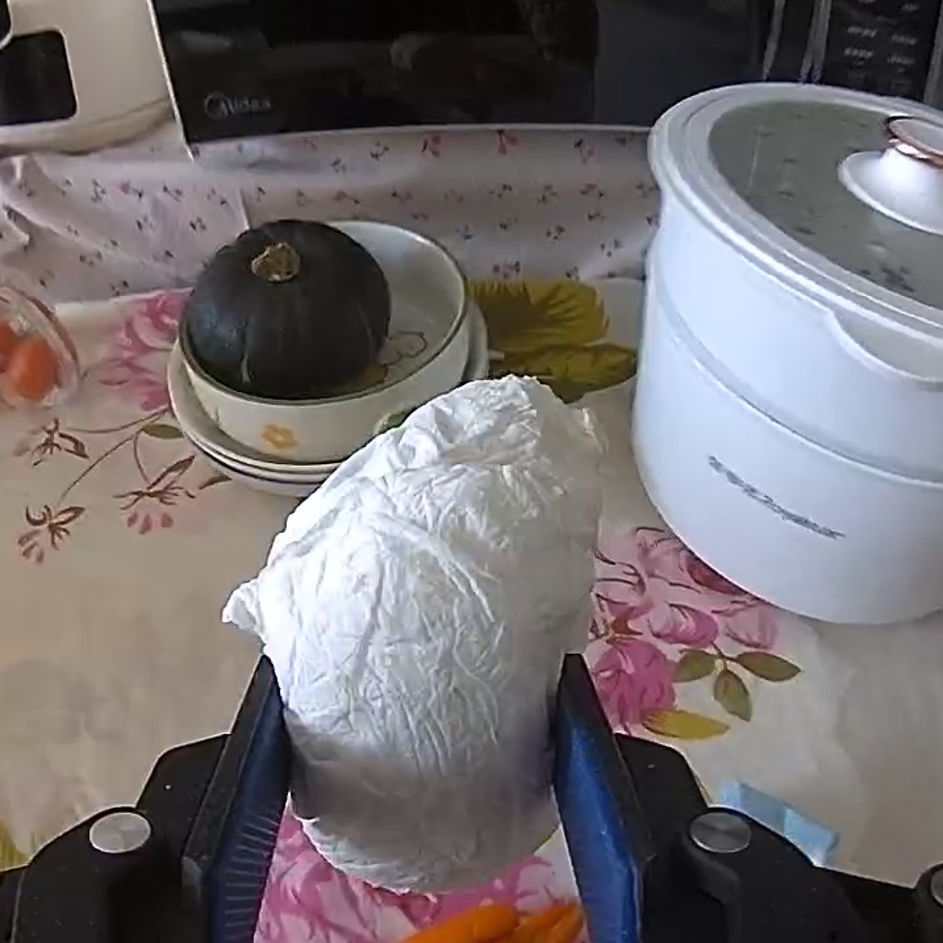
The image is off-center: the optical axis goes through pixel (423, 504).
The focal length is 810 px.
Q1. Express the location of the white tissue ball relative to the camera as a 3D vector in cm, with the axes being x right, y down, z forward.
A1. (0.0, 1.5, 10.4)

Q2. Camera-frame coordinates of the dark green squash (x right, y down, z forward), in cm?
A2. (-6.4, -8.2, 37.6)

